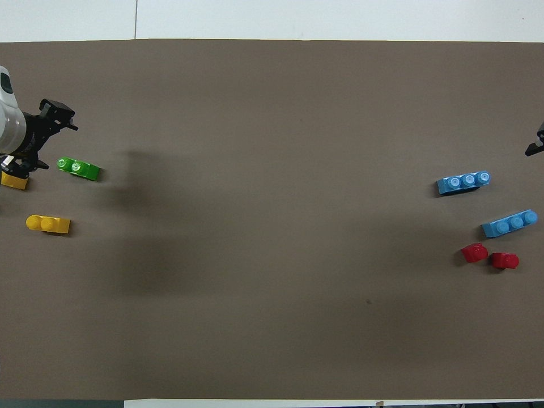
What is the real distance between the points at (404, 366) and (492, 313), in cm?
22.2
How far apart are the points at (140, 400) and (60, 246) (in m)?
0.371
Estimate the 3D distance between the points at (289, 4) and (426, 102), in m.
0.396
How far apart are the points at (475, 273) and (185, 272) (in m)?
0.631
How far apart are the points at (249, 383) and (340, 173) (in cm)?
49.0
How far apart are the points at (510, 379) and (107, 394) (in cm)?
84.2
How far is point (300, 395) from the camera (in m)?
0.813
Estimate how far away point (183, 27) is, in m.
0.907
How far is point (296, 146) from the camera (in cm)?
87.6
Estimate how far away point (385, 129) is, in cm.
87.8
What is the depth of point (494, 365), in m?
0.817
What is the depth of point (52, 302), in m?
0.833
